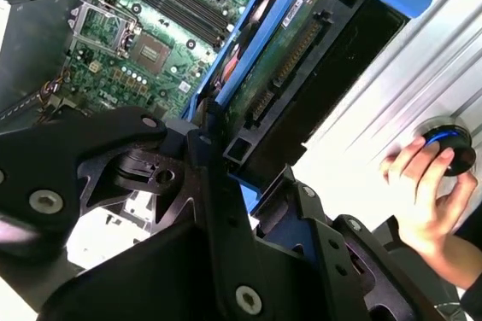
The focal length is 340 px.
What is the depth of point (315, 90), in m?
0.120
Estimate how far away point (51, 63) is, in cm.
40.6
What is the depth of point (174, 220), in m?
0.101
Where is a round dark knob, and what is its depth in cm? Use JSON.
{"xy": [453, 136], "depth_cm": 40.9}
